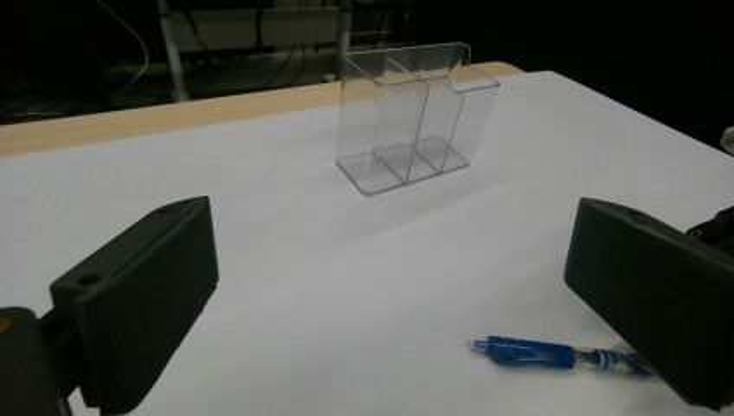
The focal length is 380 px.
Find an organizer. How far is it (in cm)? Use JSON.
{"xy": [416, 118], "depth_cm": 29.5}
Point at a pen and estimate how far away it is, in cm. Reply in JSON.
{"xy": [554, 356], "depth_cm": 22.4}
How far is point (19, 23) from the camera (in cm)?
126.0
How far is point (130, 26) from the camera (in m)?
1.670
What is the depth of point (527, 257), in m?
0.294
